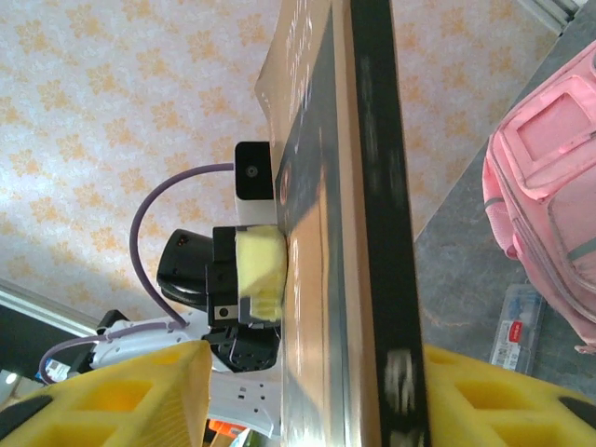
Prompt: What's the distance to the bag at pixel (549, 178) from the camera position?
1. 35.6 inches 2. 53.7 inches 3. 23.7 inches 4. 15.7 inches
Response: 4.

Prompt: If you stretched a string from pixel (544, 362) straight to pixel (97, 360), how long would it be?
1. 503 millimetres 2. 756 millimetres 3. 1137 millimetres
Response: 1.

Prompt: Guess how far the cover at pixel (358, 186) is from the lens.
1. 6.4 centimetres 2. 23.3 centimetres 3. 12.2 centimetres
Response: 1.

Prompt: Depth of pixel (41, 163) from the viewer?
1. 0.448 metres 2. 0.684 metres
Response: 2.

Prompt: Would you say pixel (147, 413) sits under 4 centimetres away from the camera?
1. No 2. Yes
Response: 1.

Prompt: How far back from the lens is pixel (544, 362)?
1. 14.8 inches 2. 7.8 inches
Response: 1.

